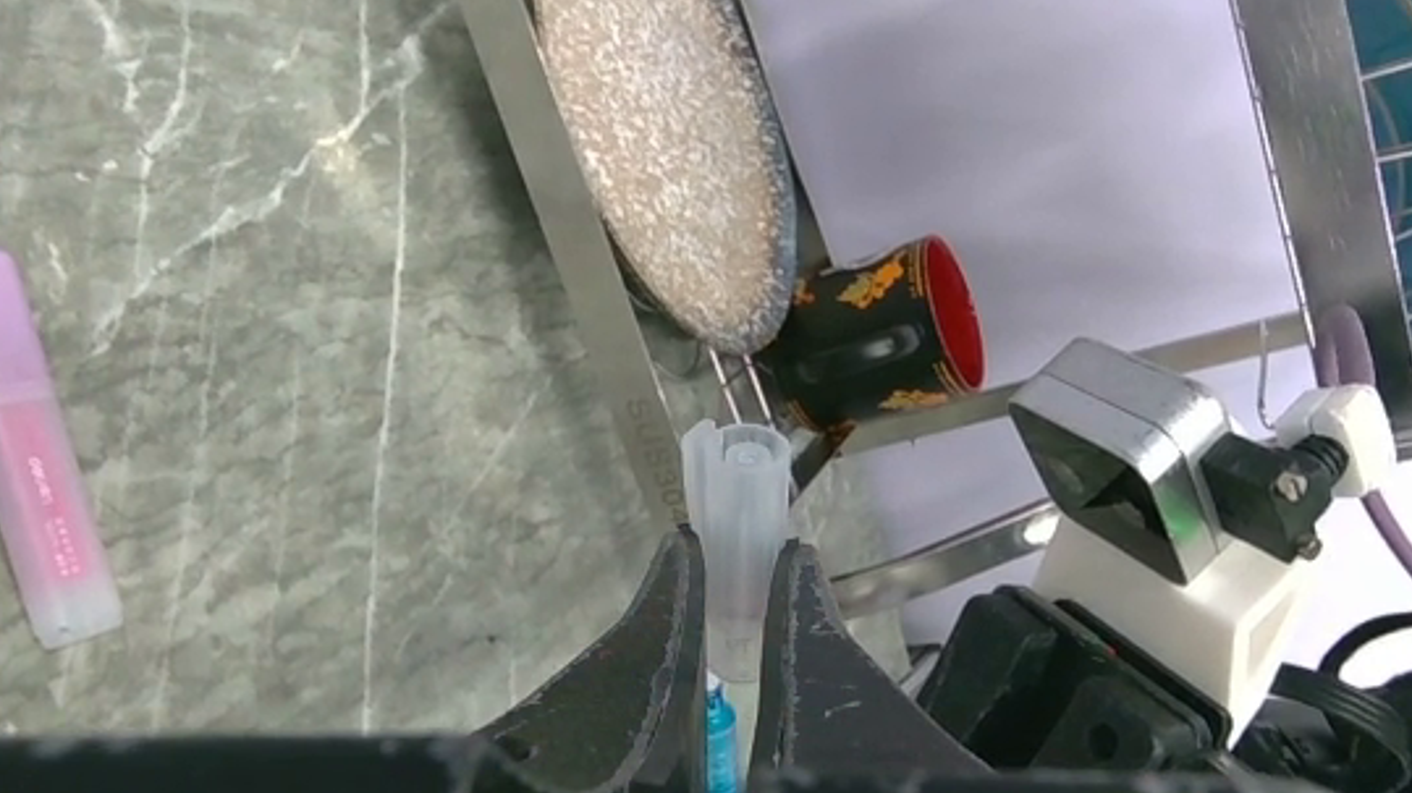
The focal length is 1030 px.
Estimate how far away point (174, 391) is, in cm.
35.0
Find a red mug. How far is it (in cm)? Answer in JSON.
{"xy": [865, 317], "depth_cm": 61.2}
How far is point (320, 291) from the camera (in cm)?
40.9
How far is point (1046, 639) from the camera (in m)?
0.22
